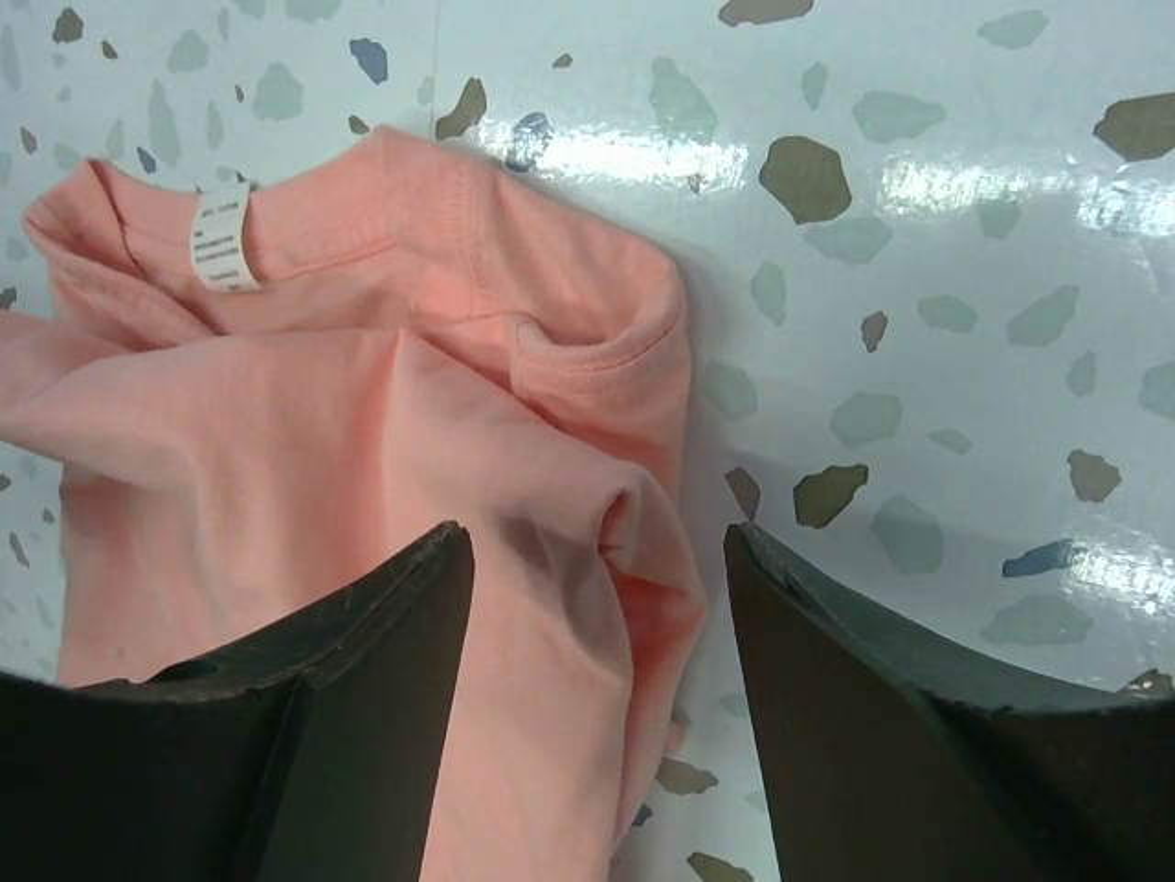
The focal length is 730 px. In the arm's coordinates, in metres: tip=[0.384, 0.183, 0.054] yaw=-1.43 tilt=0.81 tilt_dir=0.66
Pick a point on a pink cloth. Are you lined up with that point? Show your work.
Pink cloth: at (454, 348)
Where the gripper would land if it went straight down: (595, 539)
Gap right in the image ≈ -0.058 m
Gap up in the image ≈ 0.037 m
Image right, in the arm's axes = (cos(yaw), sin(yaw)) = (cos(-1.43), sin(-1.43)) = (0.140, -0.990)
Image up, in the arm's axes = (-sin(yaw), cos(yaw)) = (0.990, 0.140)
Move = gap right × image right + gap up × image up = -0.058 × (0.140, -0.990) + 0.037 × (0.990, 0.140) = (0.029, 0.063) m
Target = tip + move = (0.384, 0.183) + (0.029, 0.063) = (0.413, 0.246) m
Length of the move = √(0.029² + 0.063²) = 0.069 m
Lined up (within 0.02 m)? 0.069 ≥ 0.02, so no
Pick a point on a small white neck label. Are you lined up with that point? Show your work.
Small white neck label: at (217, 225)
Where the gripper would land if it went straight down: (595, 539)
Gap right in the image ≈ -0.151 m
Gap up in the image ≈ 0.073 m
Image right, in the arm's axes = (cos(yaw), sin(yaw)) = (cos(-1.43), sin(-1.43)) = (0.140, -0.990)
Image up, in the arm's axes = (-sin(yaw), cos(yaw)) = (0.990, 0.140)
Move = gap right × image right + gap up × image up = -0.151 × (0.140, -0.990) + 0.073 × (0.990, 0.140) = (0.051, 0.160) m
Target = tip + move = (0.384, 0.183) + (0.051, 0.160) = (0.435, 0.343) m
Length of the move = √(0.051² + 0.160²) = 0.168 m
Lined up (within 0.02 m)? 0.168 ≥ 0.02, so no
